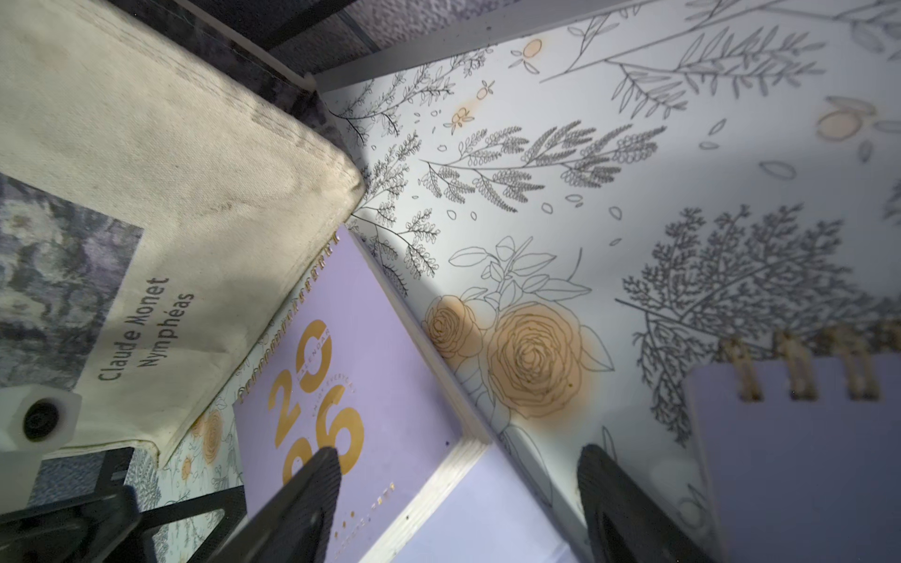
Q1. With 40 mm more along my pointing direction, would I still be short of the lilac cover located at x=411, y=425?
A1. nope

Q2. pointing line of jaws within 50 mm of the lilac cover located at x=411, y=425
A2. yep

